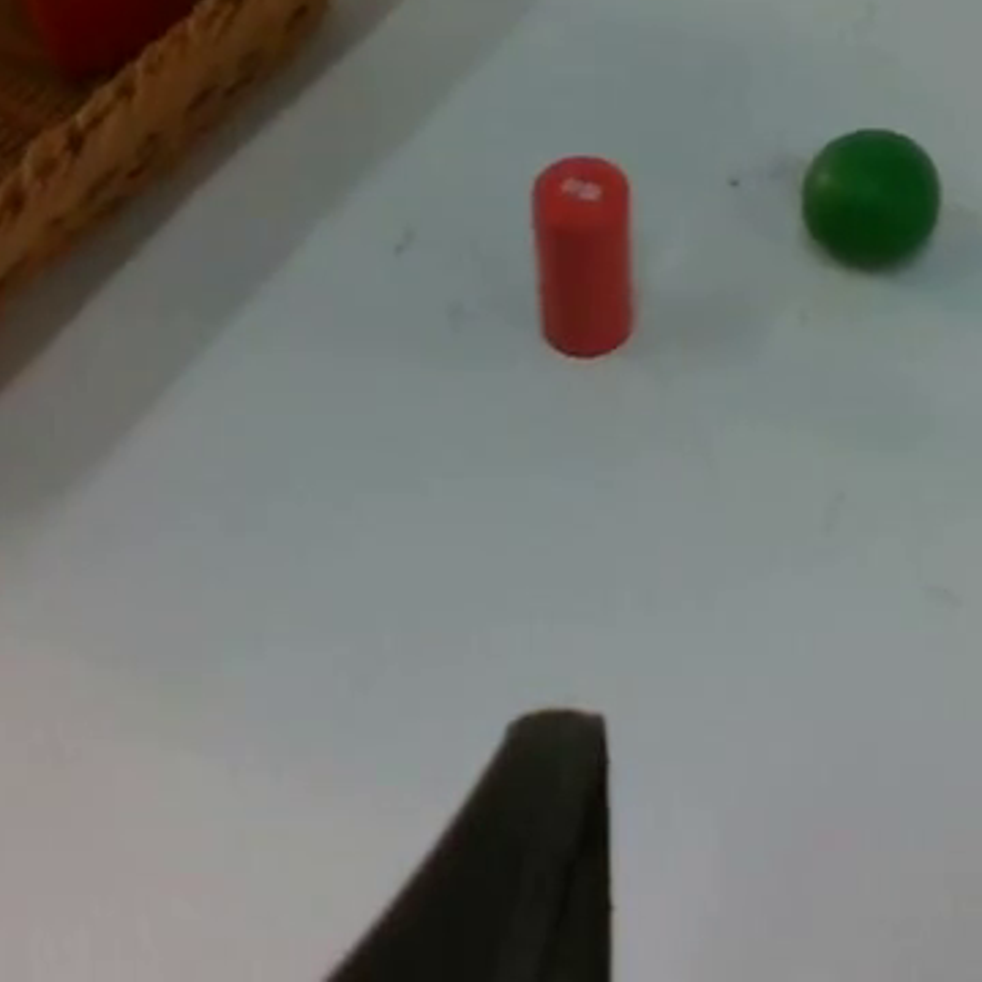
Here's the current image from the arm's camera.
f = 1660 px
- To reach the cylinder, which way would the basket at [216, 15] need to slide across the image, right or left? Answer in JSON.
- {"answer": "right"}
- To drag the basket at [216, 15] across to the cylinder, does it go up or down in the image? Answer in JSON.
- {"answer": "down"}
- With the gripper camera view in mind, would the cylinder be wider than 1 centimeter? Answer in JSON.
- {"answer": true}
